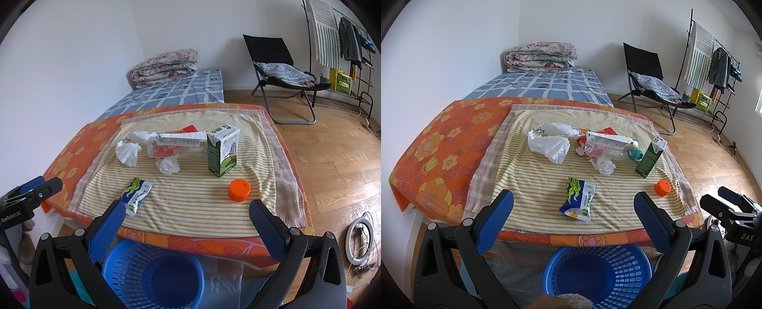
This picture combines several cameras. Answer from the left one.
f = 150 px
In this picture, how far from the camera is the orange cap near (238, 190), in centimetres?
roughly 27.6 centimetres

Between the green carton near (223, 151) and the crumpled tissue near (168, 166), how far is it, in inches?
roughly 5.3 inches

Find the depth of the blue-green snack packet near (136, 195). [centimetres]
roughly 31.5 centimetres

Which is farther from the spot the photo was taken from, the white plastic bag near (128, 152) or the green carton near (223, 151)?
the white plastic bag

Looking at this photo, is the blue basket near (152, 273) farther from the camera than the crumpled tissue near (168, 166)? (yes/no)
yes

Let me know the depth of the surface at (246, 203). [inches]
roughly 10.9 inches

